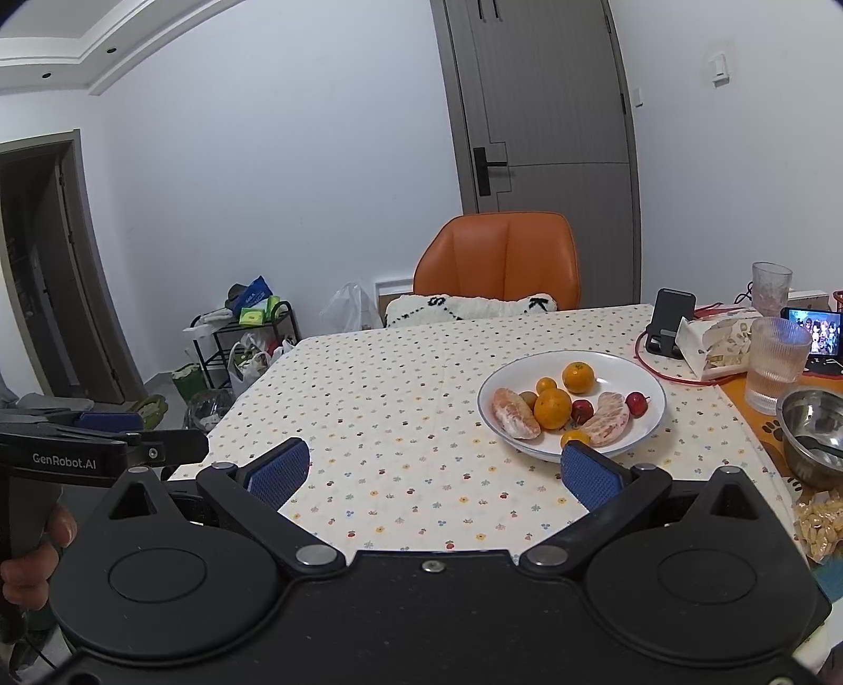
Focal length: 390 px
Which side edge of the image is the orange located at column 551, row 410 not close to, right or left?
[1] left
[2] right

[1] left

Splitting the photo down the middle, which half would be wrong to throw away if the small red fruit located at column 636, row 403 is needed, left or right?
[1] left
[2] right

[2] right

